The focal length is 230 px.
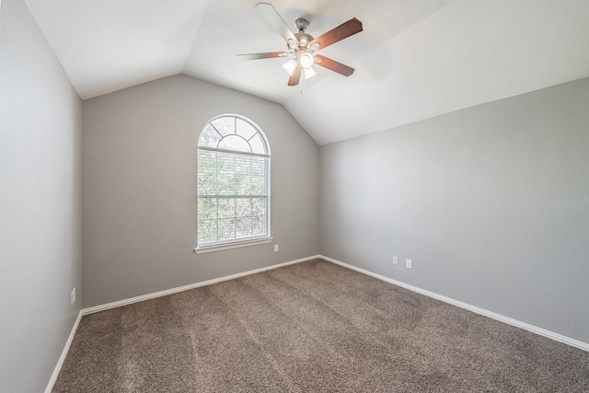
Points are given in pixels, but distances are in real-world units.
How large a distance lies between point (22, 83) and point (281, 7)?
181cm

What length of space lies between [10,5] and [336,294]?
135 inches

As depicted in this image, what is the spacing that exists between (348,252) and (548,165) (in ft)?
8.75

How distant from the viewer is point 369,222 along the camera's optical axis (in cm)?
366

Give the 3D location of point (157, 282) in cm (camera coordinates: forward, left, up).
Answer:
(287, 172, -108)

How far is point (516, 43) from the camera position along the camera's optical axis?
1.94m

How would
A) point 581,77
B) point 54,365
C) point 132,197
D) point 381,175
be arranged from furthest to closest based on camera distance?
point 381,175
point 132,197
point 581,77
point 54,365

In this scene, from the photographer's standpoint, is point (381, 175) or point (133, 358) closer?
point (133, 358)

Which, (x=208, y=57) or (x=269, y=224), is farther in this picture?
(x=269, y=224)

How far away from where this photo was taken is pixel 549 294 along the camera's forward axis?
2109 mm

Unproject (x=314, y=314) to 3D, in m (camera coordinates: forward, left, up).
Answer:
(2.46, -0.21, -1.27)

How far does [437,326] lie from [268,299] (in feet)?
5.97

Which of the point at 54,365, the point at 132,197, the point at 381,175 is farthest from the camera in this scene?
the point at 381,175

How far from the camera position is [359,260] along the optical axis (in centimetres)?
381

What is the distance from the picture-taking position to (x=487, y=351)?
1902 mm

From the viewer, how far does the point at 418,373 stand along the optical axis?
1.66 meters

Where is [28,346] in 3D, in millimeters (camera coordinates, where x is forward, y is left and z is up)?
(1254, 1461, -826)

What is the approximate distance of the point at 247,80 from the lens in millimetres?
3152

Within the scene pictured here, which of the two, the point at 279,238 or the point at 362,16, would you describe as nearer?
the point at 362,16

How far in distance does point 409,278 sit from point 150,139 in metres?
3.84

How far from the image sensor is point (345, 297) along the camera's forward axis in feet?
9.34

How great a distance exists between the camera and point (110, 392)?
150cm

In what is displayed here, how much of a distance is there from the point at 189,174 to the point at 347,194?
255 cm
